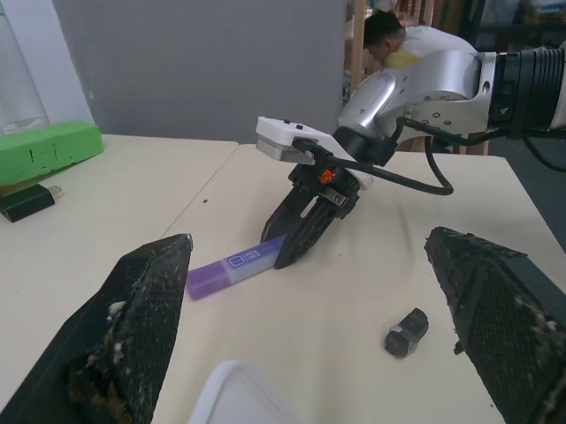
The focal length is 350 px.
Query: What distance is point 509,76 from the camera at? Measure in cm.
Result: About 25.8 centimeters.
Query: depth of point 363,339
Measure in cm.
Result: Around 28.1 centimeters.
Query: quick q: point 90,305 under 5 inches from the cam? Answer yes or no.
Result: yes
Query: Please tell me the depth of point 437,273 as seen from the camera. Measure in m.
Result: That's 0.099 meters.
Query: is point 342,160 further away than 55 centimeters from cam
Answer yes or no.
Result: no
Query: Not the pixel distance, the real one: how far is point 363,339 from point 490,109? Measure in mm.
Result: Straight line: 207 millimeters.
